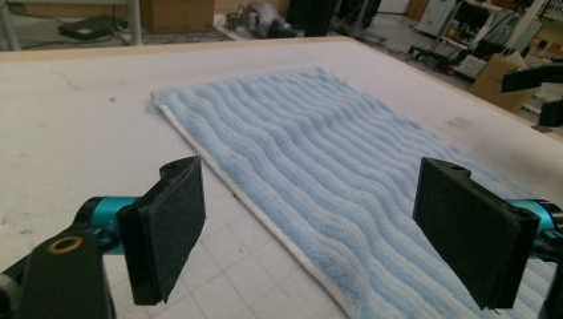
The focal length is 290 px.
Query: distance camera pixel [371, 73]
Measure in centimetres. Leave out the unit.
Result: 48.6
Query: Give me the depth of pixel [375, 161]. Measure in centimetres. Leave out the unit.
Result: 27.9
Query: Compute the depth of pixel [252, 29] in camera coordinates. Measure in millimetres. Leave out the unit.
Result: 2438
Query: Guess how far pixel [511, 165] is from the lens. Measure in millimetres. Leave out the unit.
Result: 339
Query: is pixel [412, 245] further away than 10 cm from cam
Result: yes
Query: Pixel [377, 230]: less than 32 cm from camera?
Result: yes
